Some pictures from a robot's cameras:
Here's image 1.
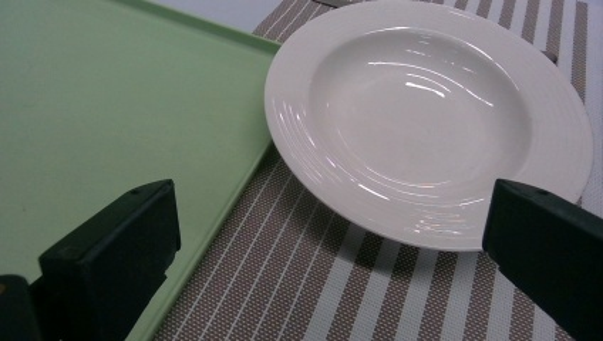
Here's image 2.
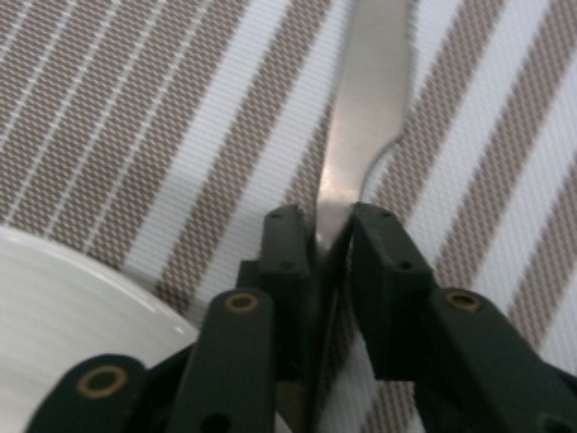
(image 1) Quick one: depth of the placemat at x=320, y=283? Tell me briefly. About 18.0 cm from the camera.
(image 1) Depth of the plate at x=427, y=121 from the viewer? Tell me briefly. Approximately 23.2 cm.
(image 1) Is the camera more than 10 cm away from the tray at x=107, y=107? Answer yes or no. Yes.
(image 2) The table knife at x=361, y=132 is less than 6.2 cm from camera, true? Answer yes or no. No.
